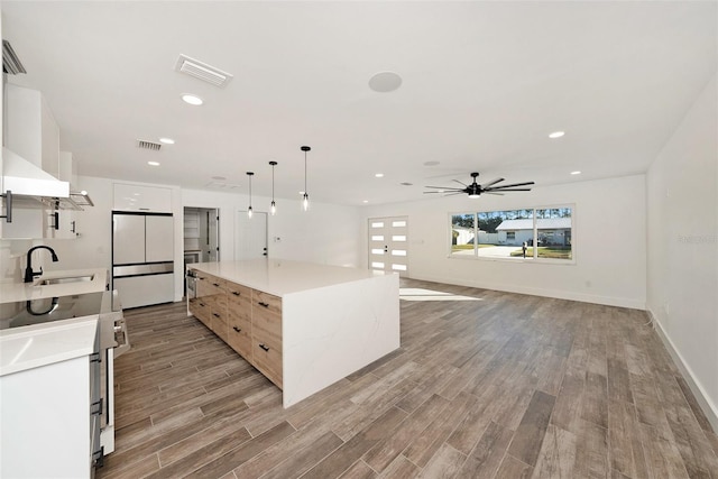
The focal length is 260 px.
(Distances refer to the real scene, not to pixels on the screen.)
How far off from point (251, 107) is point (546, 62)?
7.08 feet

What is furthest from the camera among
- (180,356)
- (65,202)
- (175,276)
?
(175,276)

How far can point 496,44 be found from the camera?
1.51m

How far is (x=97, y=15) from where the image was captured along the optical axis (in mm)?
1306

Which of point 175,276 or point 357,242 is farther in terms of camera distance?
point 357,242

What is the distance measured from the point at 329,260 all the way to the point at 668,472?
770 cm

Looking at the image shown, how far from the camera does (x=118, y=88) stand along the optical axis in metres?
1.93

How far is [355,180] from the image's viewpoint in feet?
16.7

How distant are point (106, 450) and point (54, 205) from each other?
1987mm

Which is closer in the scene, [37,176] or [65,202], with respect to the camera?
[37,176]

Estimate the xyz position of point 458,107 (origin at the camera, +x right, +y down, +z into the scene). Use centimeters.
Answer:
(84, -112, 224)

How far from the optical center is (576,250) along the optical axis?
5.34 meters

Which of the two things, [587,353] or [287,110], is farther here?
[587,353]

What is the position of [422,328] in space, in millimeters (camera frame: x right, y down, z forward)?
(914, 1278, 3801)

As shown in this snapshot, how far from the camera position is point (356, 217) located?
30.8 ft

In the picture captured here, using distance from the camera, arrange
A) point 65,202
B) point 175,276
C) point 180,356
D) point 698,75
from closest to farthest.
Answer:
point 698,75
point 65,202
point 180,356
point 175,276

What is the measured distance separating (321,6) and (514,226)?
20.7 feet

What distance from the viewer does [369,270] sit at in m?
3.14

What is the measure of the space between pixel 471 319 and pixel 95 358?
14.1 ft

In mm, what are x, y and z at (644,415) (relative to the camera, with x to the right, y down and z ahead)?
(2140, 1320, 1976)

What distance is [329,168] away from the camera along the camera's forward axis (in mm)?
4238

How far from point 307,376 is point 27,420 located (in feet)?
5.06

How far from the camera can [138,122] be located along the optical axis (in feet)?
8.21
